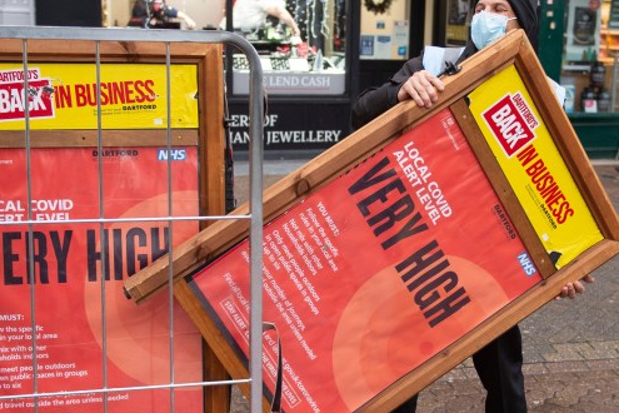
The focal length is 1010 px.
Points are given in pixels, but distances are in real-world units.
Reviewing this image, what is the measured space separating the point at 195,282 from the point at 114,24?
8457 mm

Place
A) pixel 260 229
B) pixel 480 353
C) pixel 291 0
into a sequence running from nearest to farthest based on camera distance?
1. pixel 260 229
2. pixel 480 353
3. pixel 291 0

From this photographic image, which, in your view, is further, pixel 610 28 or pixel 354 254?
pixel 610 28

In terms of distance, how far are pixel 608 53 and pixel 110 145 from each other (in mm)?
11188

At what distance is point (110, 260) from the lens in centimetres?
310

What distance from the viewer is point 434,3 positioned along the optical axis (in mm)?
12974

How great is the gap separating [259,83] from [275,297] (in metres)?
0.74

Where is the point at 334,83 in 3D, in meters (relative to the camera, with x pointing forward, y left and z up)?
(12.27, -0.31, 1.50)

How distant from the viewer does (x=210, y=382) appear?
313 centimetres

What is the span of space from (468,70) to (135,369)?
141 centimetres

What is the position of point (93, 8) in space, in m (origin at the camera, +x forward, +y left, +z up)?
(10.89, 2.28, 2.10)

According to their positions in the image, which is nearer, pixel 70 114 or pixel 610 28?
pixel 70 114

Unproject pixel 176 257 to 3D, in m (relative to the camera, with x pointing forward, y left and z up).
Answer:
(3.07, 0.40, -0.15)

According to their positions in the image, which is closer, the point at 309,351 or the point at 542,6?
the point at 309,351

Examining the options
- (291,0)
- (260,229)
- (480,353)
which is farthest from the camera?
(291,0)

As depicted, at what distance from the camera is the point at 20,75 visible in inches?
118

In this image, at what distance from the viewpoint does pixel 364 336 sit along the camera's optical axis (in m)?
3.33

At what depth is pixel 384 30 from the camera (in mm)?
12721

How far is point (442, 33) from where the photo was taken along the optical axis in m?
13.0

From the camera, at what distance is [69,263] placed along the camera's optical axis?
3080 millimetres

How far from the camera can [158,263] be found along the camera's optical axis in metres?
3.07

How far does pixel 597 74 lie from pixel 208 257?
1095 centimetres

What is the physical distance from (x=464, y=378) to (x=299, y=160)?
6.78m
